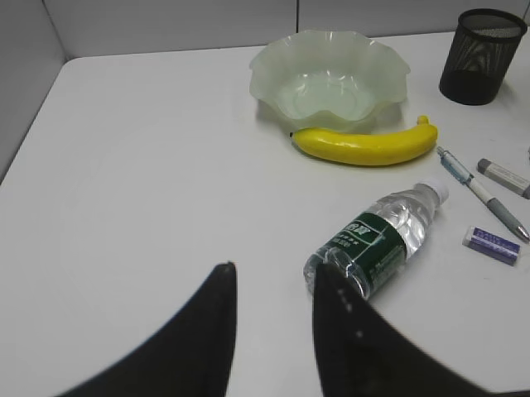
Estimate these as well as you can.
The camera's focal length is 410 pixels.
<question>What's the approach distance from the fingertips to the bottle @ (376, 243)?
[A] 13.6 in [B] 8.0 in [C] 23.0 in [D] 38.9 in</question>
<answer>[B]</answer>
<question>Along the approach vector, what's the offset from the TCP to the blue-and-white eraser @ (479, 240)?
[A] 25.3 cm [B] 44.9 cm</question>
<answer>[A]</answer>
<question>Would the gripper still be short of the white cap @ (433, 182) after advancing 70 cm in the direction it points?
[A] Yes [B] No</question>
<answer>[B]</answer>
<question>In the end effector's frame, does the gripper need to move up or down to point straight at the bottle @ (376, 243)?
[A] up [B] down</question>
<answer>[B]</answer>
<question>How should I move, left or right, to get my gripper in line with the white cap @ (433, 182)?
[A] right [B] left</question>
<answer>[A]</answer>
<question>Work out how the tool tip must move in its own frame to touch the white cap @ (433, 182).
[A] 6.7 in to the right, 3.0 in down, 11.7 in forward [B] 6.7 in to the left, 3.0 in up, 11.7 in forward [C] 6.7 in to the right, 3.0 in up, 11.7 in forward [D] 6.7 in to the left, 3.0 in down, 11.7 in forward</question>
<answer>[A]</answer>
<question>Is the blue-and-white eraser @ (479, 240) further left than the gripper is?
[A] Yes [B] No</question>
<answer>[B]</answer>
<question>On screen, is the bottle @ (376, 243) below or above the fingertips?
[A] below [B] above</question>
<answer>[B]</answer>
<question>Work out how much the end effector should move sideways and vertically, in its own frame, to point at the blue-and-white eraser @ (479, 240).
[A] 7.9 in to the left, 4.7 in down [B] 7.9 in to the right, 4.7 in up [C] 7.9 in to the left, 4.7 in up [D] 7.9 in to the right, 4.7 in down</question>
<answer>[D]</answer>
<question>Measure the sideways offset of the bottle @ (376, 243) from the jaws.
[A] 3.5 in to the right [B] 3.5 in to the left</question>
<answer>[A]</answer>
